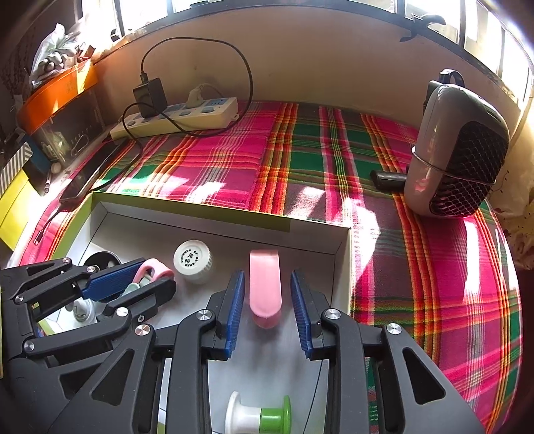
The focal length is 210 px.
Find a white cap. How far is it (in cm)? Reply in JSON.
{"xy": [193, 262], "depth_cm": 12.5}
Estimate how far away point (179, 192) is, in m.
0.19
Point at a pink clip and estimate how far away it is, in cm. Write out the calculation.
Location: (264, 280)
Edges: (249, 289), (281, 289)
Apparent size = 281 - 249 = 32 px
Real size ≈ 1.7 cm
Depth = focal length * real size / apparent size = 210 * 1.7 / 32 = 11.2 cm
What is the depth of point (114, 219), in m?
0.17
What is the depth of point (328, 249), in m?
0.14
